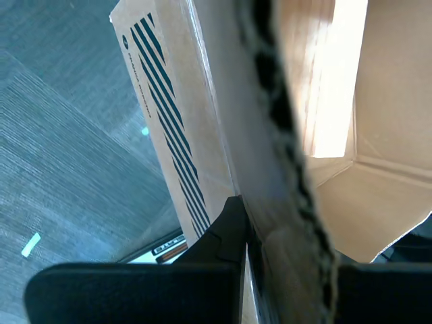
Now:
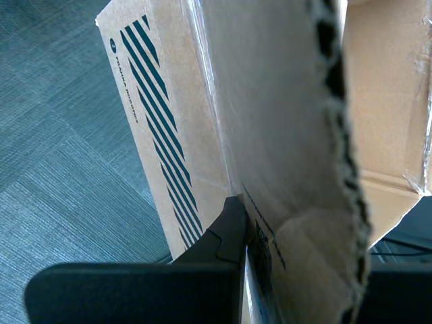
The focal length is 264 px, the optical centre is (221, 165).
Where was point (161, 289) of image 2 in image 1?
on the gripper
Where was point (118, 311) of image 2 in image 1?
on the gripper
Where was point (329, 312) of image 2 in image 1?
on the gripper
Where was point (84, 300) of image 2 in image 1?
on the gripper
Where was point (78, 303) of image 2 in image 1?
on the gripper
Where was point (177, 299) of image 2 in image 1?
on the gripper
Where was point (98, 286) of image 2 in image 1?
on the gripper
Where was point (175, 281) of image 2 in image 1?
on the gripper
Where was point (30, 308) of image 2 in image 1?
on the gripper
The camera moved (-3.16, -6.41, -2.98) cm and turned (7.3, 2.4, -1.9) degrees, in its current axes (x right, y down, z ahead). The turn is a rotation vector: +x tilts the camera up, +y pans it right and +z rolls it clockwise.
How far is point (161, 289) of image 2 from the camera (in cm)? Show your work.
In image 1: it moves with the camera, so can't triangulate
Depth ≈ 3.3 cm
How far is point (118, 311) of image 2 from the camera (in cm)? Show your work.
In image 1: it moves with the camera, so can't triangulate
Depth ≈ 3.4 cm
